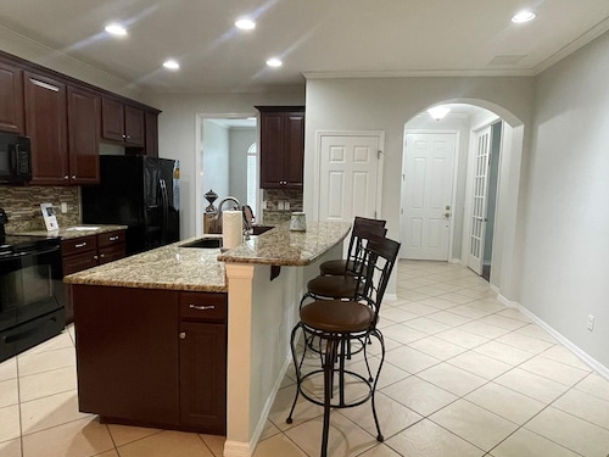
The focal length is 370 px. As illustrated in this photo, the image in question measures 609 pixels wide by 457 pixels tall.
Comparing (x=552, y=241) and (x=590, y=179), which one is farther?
(x=552, y=241)

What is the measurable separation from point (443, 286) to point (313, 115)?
294cm

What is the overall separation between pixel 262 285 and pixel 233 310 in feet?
0.76

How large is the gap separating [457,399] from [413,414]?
39 centimetres

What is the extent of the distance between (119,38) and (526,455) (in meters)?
4.39

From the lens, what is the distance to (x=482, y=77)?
4157 millimetres

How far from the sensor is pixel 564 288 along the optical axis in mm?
3376

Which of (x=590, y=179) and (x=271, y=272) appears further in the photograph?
(x=590, y=179)

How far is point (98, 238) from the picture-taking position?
12.6 feet

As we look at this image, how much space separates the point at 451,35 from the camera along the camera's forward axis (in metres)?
3.17

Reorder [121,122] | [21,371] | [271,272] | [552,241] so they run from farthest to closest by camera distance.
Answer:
[121,122]
[552,241]
[21,371]
[271,272]

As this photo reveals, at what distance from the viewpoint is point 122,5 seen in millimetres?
2801

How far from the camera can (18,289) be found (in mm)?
2972

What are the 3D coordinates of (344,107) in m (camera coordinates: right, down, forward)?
(0.47, -1.42, 4.40)

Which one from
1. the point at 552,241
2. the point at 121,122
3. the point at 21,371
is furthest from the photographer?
the point at 121,122

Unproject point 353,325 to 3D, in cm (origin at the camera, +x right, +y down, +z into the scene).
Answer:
(24, 48, 184)

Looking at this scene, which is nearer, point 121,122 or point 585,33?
point 585,33

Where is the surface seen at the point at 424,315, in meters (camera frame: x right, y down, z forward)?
(1.31, 0.94, 4.06)

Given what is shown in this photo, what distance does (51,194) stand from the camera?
4022mm

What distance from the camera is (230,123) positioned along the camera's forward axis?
860 centimetres

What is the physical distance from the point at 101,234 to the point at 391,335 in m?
3.08

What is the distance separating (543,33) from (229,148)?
7.20 m

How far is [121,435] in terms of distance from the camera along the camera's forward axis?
206 cm
